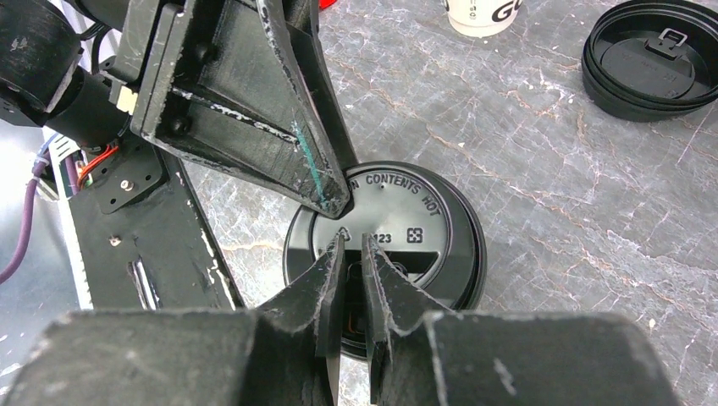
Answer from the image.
The distance between the lens and the surface at (527, 100) is 29.1 centimeters.
Of the two, the surface at (218, 49) and the surface at (640, 158), the one nearest the camera is the surface at (218, 49).
The z-distance from the camera to the black lid at (423, 228) is 15.2 centimeters.
